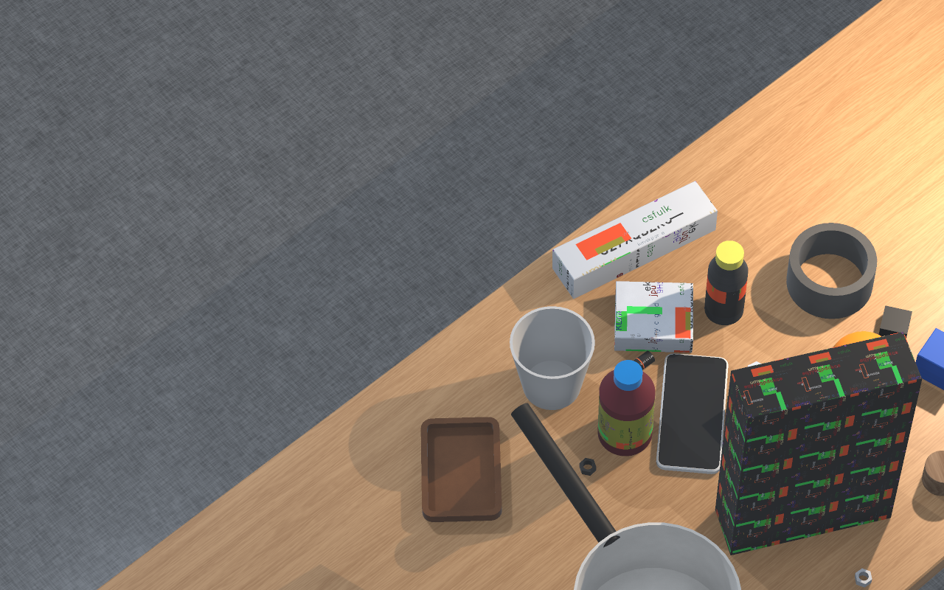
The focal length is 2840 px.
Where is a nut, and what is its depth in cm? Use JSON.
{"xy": [864, 573], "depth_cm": 297.2}
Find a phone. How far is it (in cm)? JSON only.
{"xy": [692, 414], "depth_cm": 307.6}
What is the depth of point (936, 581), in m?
3.987
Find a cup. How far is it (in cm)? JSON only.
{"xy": [552, 355], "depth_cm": 311.5}
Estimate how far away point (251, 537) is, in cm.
301.4
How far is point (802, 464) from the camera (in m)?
2.858
